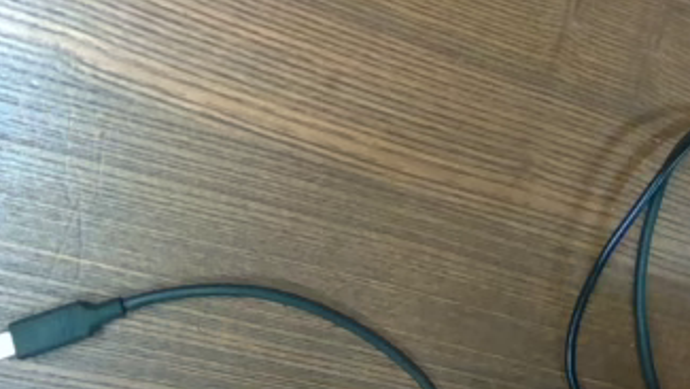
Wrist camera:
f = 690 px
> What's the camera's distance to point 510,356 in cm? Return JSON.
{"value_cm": 24.7}
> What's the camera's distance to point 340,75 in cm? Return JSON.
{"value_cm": 24.3}
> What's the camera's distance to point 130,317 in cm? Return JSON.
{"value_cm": 22.9}
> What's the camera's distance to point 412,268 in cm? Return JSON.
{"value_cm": 24.3}
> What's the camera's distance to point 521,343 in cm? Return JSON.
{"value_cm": 24.7}
